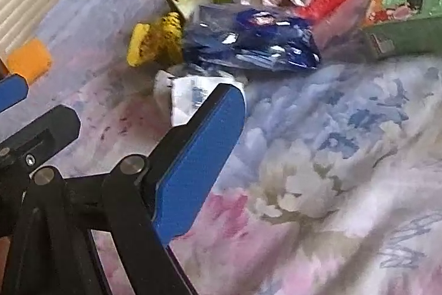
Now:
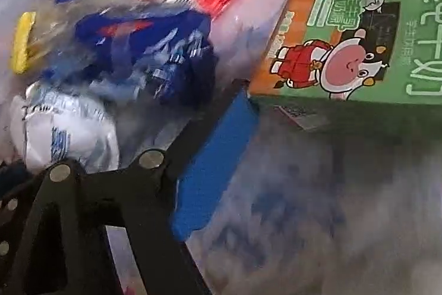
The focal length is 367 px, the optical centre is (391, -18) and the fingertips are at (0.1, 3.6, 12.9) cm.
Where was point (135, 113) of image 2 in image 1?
[256, 83]
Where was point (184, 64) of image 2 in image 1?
[304, 44]
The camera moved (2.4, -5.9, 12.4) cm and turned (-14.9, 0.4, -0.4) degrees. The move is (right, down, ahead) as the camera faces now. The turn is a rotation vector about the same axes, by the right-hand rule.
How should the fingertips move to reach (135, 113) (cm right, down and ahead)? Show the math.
Match in image 1: (256, 83)
Lens distortion: too large to triangulate
Estimated depth ≈ 15.2 cm
Right of the camera ≈ -13.8 cm
Down from the camera ≈ 7.0 cm
From the fingertips = (right, down, depth) - fingertips = (-13.8, 7.0, 15.2) - (0.1, 3.6, 12.9) = (-13.9, 3.4, 2.3) cm
Would closing now pinch that exact spot? no
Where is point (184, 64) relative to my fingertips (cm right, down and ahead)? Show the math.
Match in image 1: (304, 44)
Lens distortion: too large to triangulate
Estimated depth ≈ 14.0 cm
Right of the camera ≈ -9.1 cm
Down from the camera ≈ 3.6 cm
From the fingertips = (right, down, depth) - fingertips = (-9.1, 3.6, 14.0) - (0.1, 3.6, 12.9) = (-9.2, 0.0, 1.1) cm
Would closing now pinch that exact spot? no
